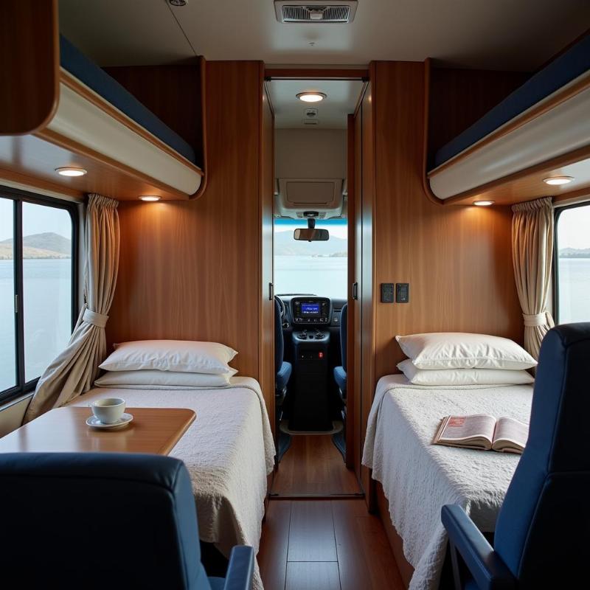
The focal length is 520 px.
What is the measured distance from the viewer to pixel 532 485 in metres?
1.15

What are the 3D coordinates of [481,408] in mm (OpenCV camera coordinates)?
(887, 543, 2475)

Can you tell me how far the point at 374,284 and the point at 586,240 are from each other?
3.93 feet

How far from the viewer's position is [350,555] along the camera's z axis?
8.77 ft

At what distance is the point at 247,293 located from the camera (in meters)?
3.13

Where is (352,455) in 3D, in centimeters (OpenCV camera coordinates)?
(42, 118, 381)

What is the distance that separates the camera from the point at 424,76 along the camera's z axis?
9.96ft

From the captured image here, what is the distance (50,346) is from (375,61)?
2.50 m

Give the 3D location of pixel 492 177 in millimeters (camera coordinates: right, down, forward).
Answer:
(901, -537, 2373)

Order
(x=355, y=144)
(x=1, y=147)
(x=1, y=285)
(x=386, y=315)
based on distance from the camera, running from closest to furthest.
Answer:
1. (x=1, y=147)
2. (x=1, y=285)
3. (x=386, y=315)
4. (x=355, y=144)

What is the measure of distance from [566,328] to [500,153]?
1.28 metres

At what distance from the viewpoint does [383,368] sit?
3.10 m

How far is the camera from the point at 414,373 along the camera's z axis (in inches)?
112

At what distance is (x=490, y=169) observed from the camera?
2311 mm

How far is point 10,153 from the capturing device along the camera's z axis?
5.90 ft

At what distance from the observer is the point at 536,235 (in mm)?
2998

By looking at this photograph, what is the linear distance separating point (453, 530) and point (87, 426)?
1.24 m

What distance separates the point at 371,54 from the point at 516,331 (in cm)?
185

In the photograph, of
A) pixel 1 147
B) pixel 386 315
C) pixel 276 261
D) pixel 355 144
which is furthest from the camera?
pixel 276 261

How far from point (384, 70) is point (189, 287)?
1731 millimetres

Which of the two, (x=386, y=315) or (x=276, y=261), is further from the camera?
(x=276, y=261)

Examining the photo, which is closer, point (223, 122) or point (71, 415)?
point (71, 415)

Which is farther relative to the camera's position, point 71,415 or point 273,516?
point 273,516
